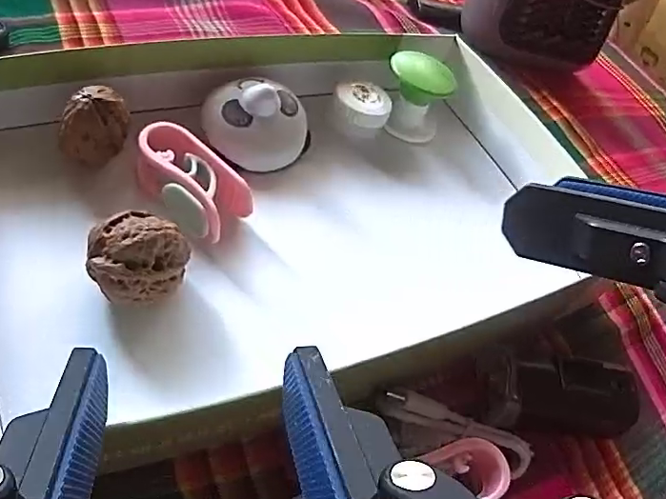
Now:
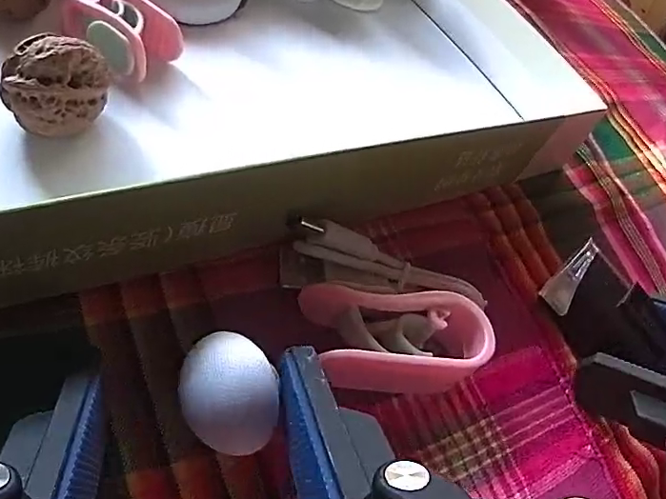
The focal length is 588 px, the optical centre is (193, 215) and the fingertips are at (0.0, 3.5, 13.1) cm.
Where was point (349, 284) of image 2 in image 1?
[419, 441]
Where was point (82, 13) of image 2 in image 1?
[156, 172]
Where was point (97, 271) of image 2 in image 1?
[193, 450]
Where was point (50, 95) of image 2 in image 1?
[135, 279]
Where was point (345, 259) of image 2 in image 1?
[420, 420]
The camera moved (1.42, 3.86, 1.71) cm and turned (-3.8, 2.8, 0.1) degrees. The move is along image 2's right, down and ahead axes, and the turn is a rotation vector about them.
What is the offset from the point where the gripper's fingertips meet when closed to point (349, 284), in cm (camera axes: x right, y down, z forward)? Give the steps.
Match in image 1: (419, 441)
Lens distortion: too large to triangulate
Depth by eye ≈ 14.3 cm
Right of the camera = (x - centre x) × depth / focal length = (349 - 193) × 14.3 / 588 = 3.8 cm
Down from the camera = (y - centre y) × depth / focal length = (284 - 215) × 14.3 / 588 = 1.7 cm
From the fingertips = (right, down, depth) - fingertips = (3.8, 1.7, 14.3) - (0.0, 3.5, 13.1) = (3.8, -1.8, 1.2) cm
Between the fingers? no
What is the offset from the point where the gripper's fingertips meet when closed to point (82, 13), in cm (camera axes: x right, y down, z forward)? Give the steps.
Match in image 1: (156, 172)
Lens distortion: too large to triangulate
Depth by eye ≈ 18.6 cm
Right of the camera ≈ -3.7 cm
Down from the camera ≈ -6.8 cm
From the fingertips = (right, down, depth) - fingertips = (-3.7, -6.8, 18.6) - (0.0, 3.5, 13.1) = (-3.7, -10.3, 5.5) cm
Between the fingers? no
